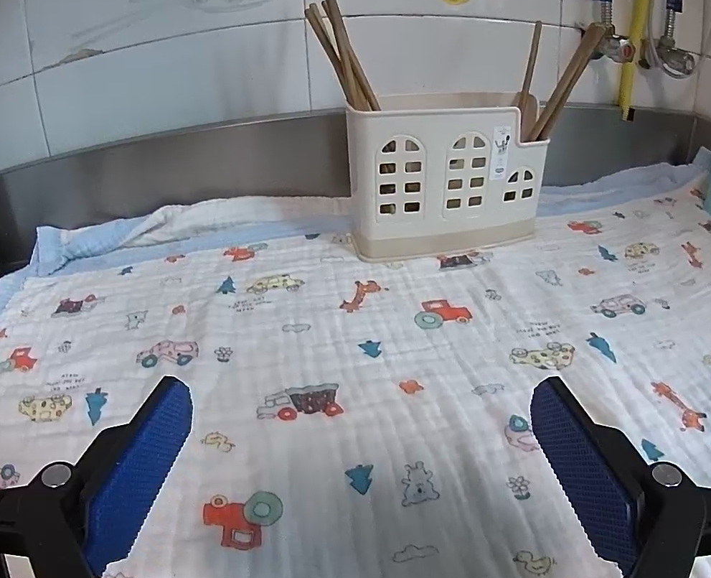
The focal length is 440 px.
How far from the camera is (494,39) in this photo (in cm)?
46.0

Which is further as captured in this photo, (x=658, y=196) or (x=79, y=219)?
(x=658, y=196)

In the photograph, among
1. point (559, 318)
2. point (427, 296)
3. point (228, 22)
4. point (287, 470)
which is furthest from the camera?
point (228, 22)

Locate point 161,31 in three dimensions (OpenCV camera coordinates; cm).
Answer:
(-21.2, -27.4, 38.6)

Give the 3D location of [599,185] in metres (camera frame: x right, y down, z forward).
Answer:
(0.349, -0.143, 0.552)

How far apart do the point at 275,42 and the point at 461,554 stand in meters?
0.48

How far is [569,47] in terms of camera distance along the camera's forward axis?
18.76 inches

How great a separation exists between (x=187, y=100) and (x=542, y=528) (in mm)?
503

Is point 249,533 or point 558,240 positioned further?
point 558,240

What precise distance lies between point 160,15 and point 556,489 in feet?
1.78

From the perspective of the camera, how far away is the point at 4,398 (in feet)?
0.87

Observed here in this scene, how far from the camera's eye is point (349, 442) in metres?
0.25

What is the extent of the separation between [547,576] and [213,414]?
21.9 cm

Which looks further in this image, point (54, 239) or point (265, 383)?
point (54, 239)

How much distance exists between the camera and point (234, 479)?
23.0cm

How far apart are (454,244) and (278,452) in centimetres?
26.3

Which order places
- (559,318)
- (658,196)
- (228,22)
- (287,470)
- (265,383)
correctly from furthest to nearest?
(658,196)
(228,22)
(559,318)
(265,383)
(287,470)

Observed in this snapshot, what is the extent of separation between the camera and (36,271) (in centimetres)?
41.5

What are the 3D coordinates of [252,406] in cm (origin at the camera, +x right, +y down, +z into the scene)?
(-6.6, 7.7, 27.6)

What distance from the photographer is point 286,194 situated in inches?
19.55

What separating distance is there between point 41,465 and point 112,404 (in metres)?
0.07

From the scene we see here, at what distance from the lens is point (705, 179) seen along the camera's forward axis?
1.721ft

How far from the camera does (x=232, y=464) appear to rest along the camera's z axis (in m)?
0.24
